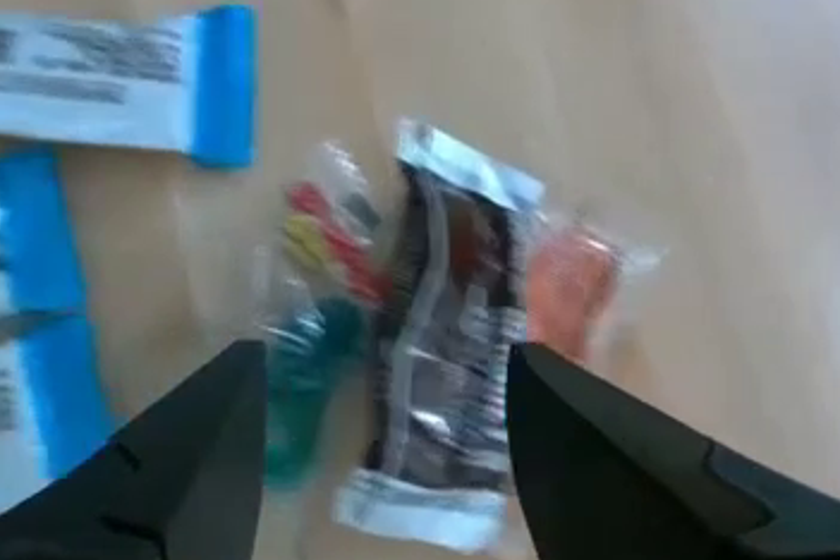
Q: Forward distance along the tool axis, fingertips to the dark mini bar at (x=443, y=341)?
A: 2.8 centimetres
